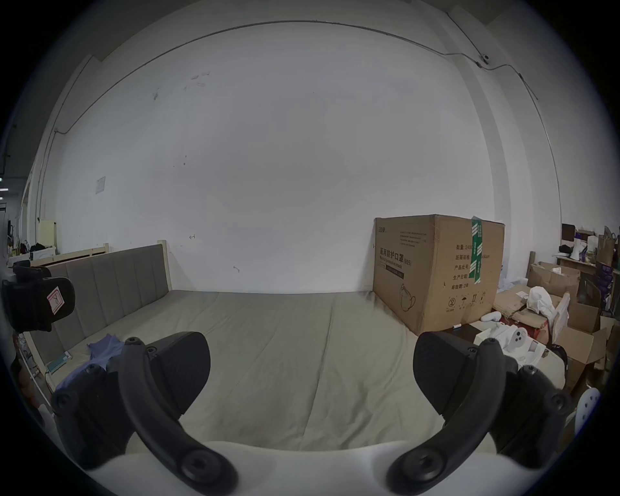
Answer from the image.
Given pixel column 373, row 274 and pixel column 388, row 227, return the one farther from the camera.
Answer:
pixel column 373, row 274
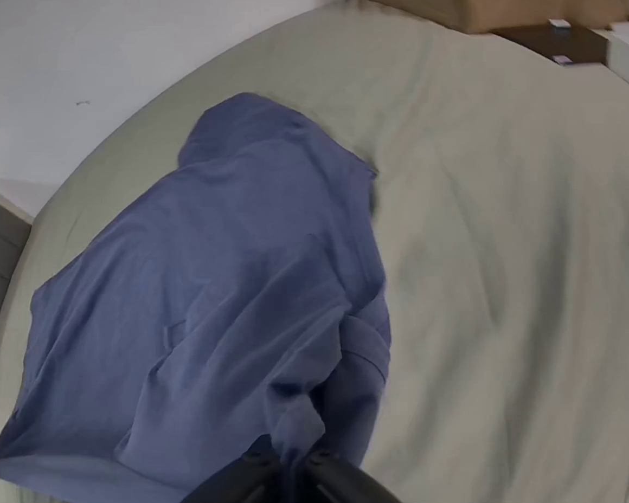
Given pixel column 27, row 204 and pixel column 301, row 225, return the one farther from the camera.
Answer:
pixel column 27, row 204
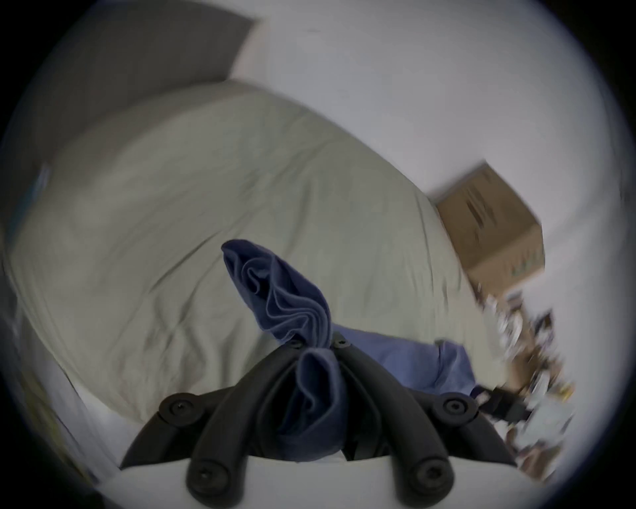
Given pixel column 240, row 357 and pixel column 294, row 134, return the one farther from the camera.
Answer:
pixel column 294, row 134
